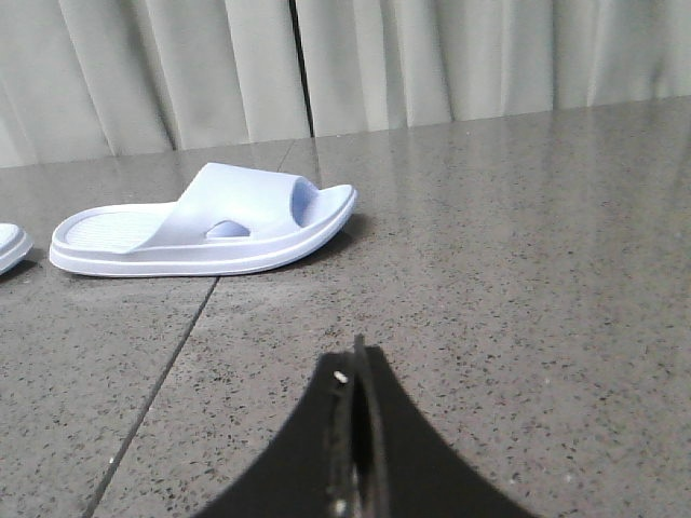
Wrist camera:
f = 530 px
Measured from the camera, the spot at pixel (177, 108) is 73 cm away.
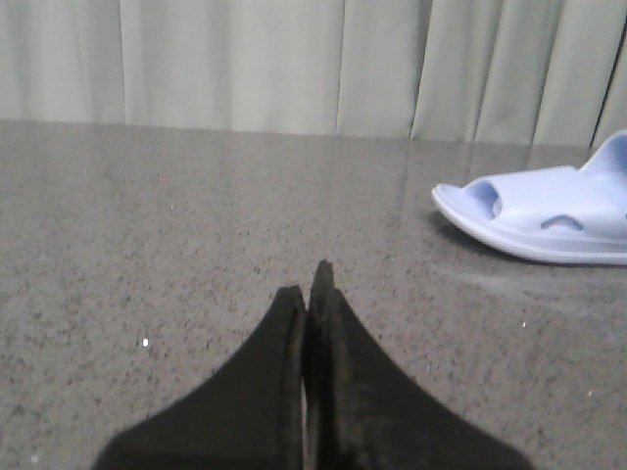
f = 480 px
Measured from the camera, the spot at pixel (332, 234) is 41 cm away.
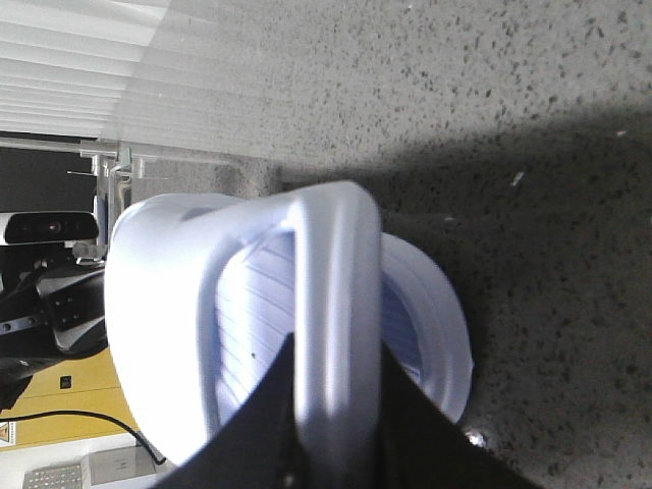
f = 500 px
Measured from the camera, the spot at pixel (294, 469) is 7 cm away.
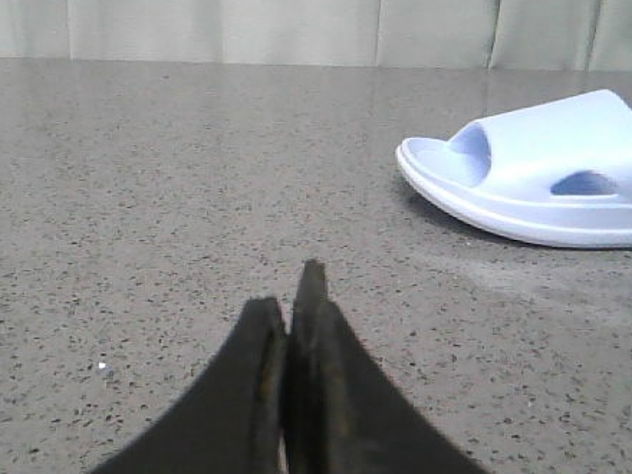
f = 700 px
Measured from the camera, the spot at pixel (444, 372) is 27 cm away.
